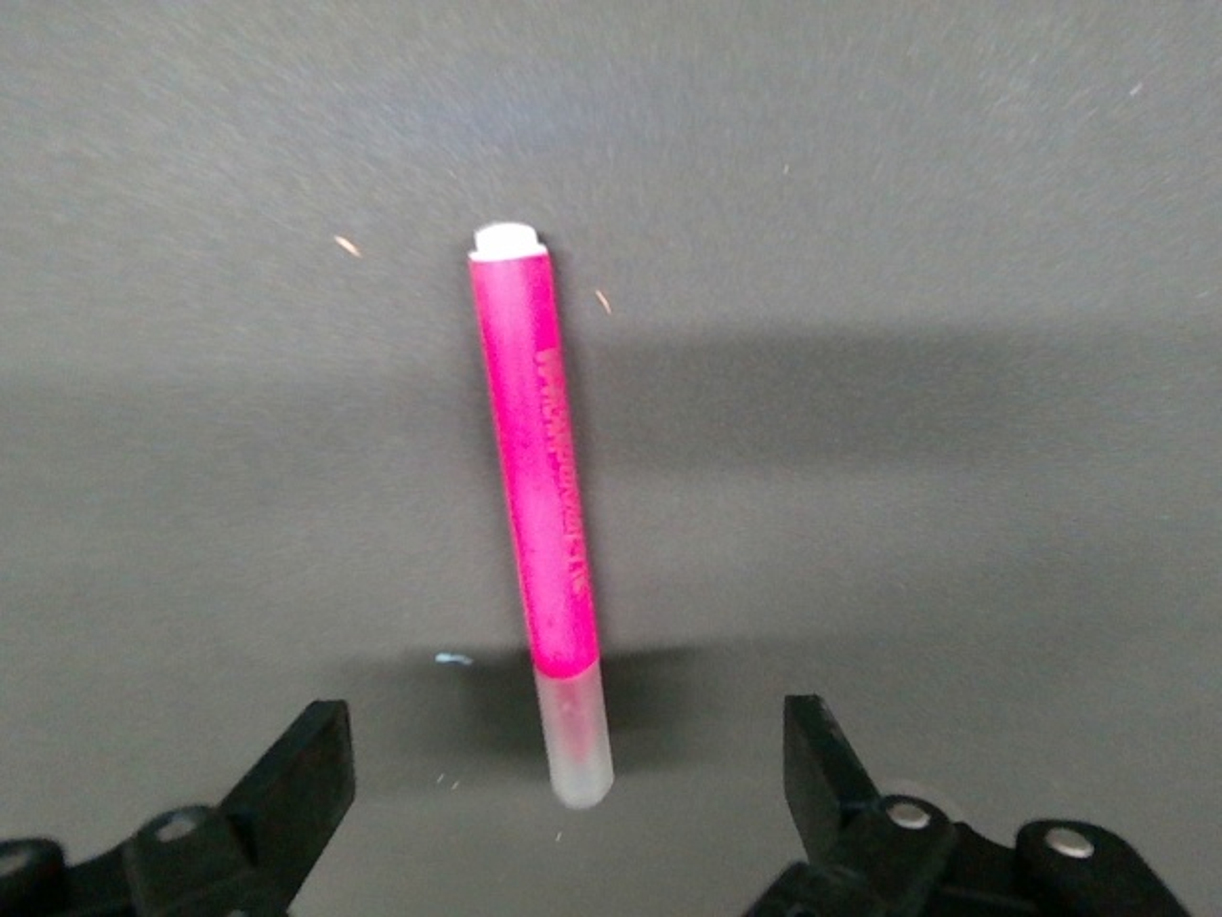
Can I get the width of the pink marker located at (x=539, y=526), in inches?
Approximately 0.7 inches.
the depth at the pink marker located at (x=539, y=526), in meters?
Approximately 0.162 meters.
